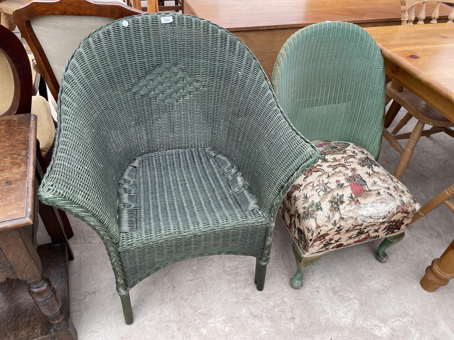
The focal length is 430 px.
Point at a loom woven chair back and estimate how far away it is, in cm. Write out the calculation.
Pixel: (162, 96)
Edges: (58, 105), (271, 89)
Apparent size = sqrt((271 - 58)**2 + (105 - 89)**2) = 214 px
True size ~ 68.6 cm
Distance = focal length * true size / apparent size = 430 * 68.6 / 214 = 137.8 cm
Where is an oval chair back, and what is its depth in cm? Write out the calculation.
Pixel: (332, 84)
Edges: (304, 28), (376, 157)
Apparent size = sqrt((376 - 304)**2 + (157 - 28)**2) = 148 px
True size ~ 53.2 cm
Distance = focal length * true size / apparent size = 430 * 53.2 / 148 = 154.6 cm
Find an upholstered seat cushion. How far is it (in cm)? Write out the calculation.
Pixel: (344, 201)
Edges: (280, 213), (407, 190)
Apparent size = sqrt((407 - 280)**2 + (213 - 190)**2) = 129 px
True size ~ 42.7 cm
Distance = focal length * true size / apparent size = 430 * 42.7 / 129 = 142.3 cm
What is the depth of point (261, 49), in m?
1.954
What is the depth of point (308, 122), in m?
1.586
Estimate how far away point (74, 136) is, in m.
1.154
